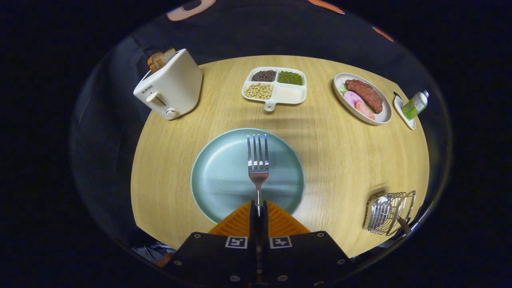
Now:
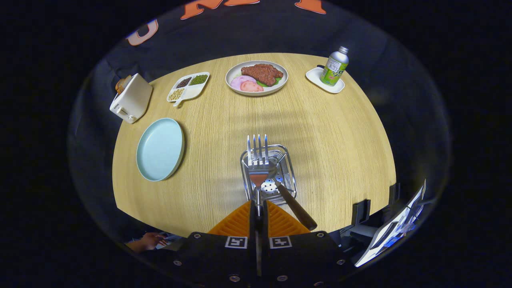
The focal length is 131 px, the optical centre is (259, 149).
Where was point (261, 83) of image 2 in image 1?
[370, 108]
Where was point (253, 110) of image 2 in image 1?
[371, 142]
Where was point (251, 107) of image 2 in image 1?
[368, 138]
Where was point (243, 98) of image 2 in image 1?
[358, 123]
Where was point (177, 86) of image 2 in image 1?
[254, 79]
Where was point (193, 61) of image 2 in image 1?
[256, 52]
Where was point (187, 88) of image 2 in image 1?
[276, 85]
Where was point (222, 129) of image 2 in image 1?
[345, 160]
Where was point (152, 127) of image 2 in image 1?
[224, 139]
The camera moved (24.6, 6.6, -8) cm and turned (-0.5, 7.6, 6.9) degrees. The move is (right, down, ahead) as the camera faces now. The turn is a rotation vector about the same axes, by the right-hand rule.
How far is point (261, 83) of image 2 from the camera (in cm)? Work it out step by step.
Match in image 1: (370, 108)
Lens distortion: too large to triangulate
Depth ~ 35.8 cm
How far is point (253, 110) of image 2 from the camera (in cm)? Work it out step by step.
Match in image 1: (371, 142)
Lens distortion: too large to triangulate
Depth ~ 34.3 cm
